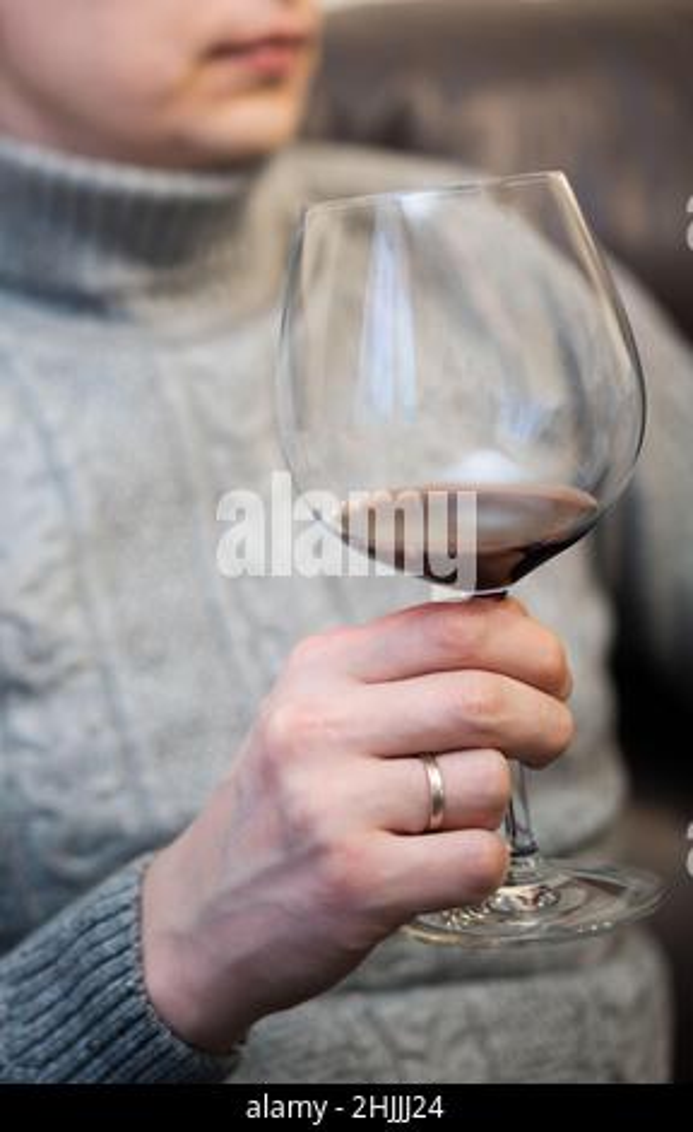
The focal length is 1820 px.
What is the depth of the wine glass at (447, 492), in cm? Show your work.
Endpoints: (432, 189), (535, 940)
True size: about 29.8 cm
Size in the image = sqrt((535 - 432)^2 + (940 - 189)^2) = 758 px
Distance from the camera = focal length * true size / size in the image = 1820 * 29.8 / 758 = 71.6 cm
